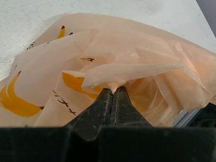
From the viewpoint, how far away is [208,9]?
0.626 m

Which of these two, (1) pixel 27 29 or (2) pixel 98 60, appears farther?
(1) pixel 27 29

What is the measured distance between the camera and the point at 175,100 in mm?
130

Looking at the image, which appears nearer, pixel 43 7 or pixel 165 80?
pixel 165 80

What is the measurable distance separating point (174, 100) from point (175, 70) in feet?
0.062

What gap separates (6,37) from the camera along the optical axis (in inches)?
14.00

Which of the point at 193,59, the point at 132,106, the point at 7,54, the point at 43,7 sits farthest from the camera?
the point at 43,7

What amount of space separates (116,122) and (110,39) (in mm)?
76

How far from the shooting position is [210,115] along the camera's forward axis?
465 millimetres

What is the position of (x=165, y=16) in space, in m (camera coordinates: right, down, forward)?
(0.140, -0.159, 0.525)

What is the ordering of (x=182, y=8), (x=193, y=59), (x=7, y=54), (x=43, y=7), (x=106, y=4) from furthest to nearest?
(x=182, y=8) → (x=106, y=4) → (x=43, y=7) → (x=7, y=54) → (x=193, y=59)

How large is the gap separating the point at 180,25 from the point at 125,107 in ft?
1.638

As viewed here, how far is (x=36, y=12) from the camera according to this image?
38.4 cm

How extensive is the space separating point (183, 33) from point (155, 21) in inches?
3.61

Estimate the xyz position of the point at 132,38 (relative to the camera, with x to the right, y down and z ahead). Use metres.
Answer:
(0.016, -0.027, 0.139)

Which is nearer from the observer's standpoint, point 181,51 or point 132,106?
point 132,106

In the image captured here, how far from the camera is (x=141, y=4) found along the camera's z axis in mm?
495

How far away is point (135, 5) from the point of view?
1.595 ft

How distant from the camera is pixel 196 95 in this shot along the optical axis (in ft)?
0.398

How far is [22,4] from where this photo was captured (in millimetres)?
374

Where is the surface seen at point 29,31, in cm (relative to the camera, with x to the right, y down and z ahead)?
(-13.1, -8.4, 37.4)

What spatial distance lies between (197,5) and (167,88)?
0.554 meters
